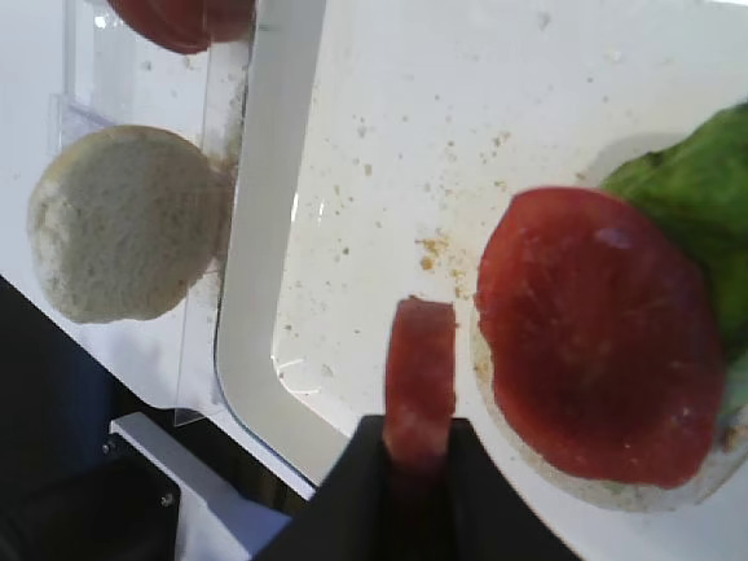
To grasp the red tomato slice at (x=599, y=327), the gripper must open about 6.2 centimeters.
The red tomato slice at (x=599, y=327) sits 15.5 centimeters from the camera.
